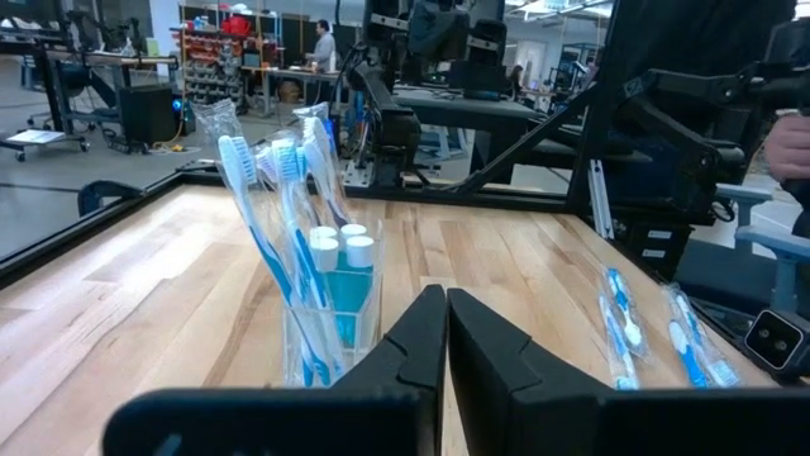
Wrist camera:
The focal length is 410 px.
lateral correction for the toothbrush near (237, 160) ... Left
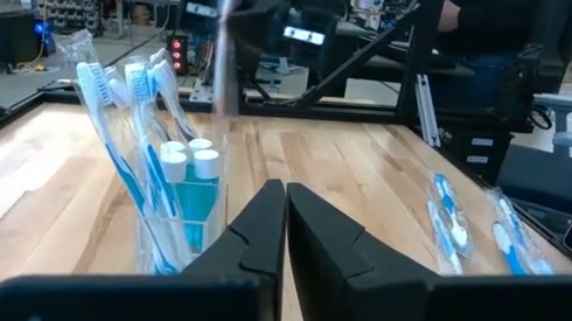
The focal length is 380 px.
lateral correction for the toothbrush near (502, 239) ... Right
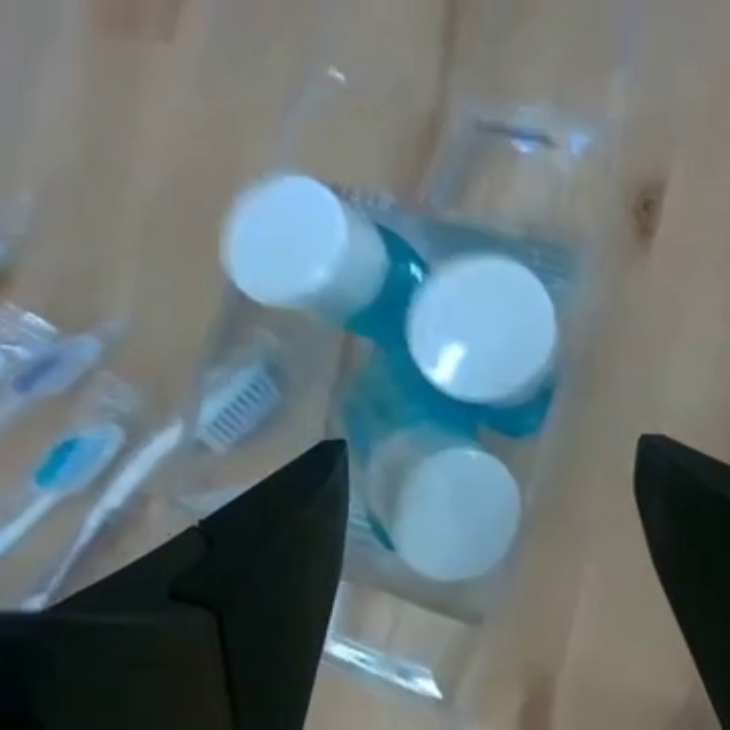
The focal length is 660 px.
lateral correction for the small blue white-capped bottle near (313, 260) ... Left
